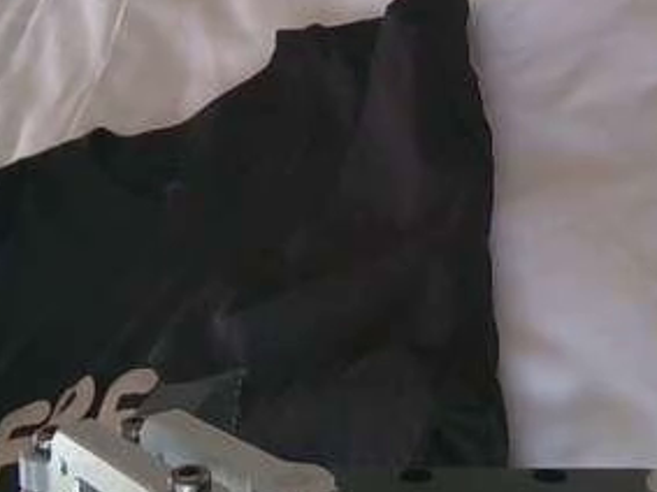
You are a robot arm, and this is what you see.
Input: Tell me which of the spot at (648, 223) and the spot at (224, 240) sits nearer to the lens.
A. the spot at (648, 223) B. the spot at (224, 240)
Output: A.
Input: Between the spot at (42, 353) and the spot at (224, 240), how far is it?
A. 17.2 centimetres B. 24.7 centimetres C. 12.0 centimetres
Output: C.
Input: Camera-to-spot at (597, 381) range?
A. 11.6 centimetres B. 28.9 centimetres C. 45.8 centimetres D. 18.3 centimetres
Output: B.
